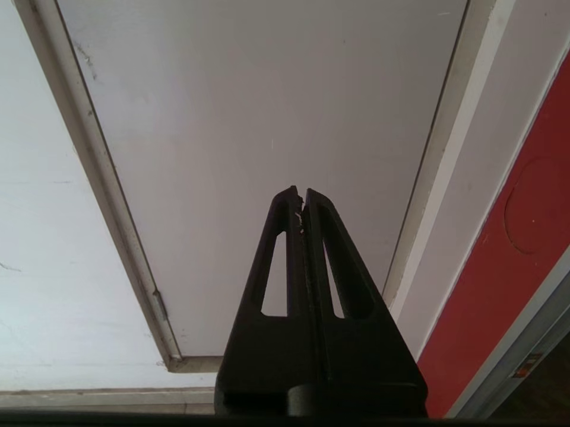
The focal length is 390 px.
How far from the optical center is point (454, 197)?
64.9cm

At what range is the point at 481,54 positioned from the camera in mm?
521

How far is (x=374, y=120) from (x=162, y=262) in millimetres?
486

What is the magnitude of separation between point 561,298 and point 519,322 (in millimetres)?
77

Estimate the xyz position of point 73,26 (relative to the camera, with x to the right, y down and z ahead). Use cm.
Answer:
(-26.5, -23.4, 47.0)

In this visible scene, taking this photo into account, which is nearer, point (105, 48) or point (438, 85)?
point (105, 48)

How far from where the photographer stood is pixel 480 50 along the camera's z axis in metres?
0.52

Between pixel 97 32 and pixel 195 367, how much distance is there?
0.86 meters

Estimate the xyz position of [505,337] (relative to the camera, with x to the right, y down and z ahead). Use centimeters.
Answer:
(34.8, 19.7, 62.2)

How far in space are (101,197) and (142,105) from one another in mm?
184

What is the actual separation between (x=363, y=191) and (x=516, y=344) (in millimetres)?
336

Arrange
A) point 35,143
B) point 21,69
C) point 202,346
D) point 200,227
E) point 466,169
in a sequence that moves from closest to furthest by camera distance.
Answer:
point 21,69, point 35,143, point 466,169, point 200,227, point 202,346

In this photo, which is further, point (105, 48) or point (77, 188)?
point (77, 188)

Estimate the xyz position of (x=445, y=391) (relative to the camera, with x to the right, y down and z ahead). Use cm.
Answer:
(34.3, 38.3, 83.6)

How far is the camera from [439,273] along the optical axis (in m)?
0.77

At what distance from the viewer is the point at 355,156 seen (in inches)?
24.67

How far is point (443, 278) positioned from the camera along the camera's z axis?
0.78 metres

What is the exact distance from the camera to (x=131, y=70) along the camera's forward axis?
511mm

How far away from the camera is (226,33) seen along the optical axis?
0.49 metres

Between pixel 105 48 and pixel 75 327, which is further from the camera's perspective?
pixel 75 327

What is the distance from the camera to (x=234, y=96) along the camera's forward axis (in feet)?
1.79

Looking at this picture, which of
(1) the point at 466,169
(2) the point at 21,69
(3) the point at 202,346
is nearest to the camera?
(2) the point at 21,69

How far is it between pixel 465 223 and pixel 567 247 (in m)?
0.19
